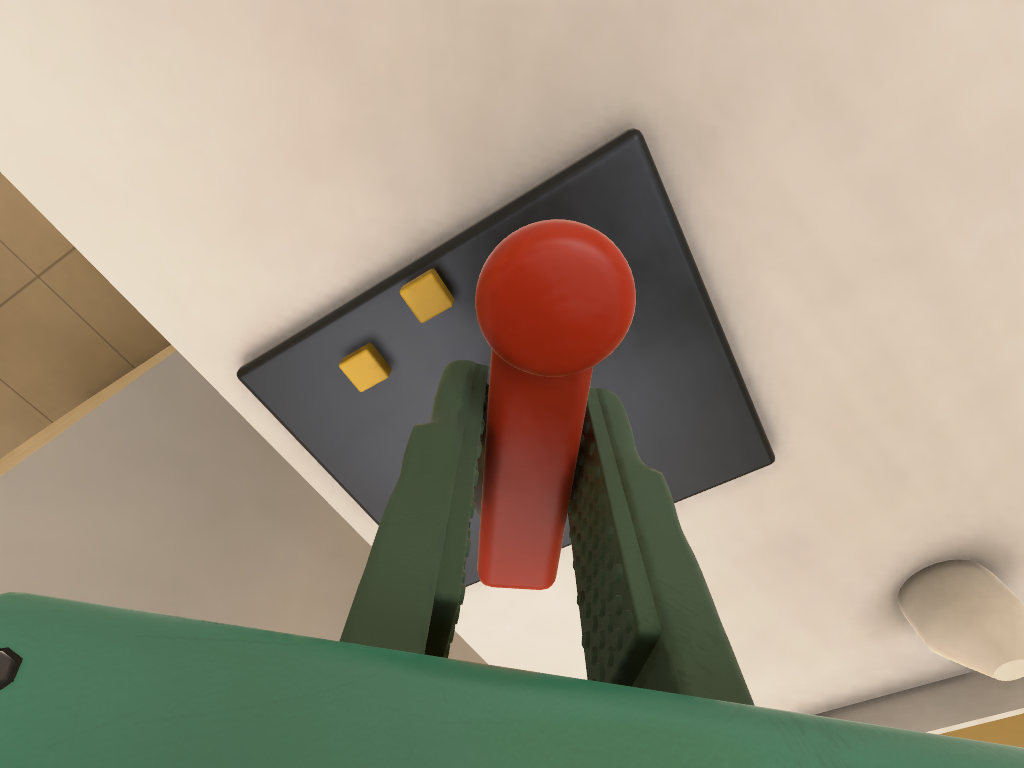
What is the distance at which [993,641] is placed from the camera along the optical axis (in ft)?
0.65

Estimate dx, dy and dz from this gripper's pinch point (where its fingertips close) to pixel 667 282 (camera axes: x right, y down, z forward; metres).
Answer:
(0.043, -0.031, 0.007)

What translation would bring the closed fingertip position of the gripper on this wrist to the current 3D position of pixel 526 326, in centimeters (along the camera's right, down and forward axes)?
(-0.2, -0.9, -6.6)

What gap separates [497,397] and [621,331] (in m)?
0.03

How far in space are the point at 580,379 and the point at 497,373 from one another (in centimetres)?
1.6

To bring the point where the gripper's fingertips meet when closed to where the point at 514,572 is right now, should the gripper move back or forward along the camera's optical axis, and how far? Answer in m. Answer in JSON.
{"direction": "back", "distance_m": 0.026}

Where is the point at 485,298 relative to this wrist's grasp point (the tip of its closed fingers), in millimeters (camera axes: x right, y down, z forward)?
(-8, -14, -68)

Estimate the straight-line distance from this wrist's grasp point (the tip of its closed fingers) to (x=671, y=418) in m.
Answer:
0.06

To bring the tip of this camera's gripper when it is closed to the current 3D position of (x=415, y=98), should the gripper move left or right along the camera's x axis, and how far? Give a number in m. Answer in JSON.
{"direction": "left", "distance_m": 0.030}

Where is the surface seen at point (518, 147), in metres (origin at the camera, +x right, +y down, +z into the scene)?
(0.002, -0.067, 0.143)

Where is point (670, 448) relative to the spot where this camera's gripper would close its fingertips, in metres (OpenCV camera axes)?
(0.054, 0.023, 0.037)

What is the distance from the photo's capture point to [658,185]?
0.14 m

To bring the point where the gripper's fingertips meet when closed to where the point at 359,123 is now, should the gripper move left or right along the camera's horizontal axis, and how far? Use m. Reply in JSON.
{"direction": "left", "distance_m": 0.047}

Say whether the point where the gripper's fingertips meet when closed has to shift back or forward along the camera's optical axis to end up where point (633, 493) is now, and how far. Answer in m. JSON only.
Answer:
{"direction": "back", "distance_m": 0.054}

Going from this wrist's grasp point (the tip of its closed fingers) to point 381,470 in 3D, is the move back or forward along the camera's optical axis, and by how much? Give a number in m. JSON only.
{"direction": "forward", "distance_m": 0.043}

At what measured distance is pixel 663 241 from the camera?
148 mm

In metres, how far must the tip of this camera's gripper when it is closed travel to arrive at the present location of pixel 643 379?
0.05

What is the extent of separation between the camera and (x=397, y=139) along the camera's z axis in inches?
5.60

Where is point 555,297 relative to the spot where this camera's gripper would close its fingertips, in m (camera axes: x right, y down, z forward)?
(0.003, -0.014, -0.068)

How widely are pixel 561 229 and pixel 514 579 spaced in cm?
8.5
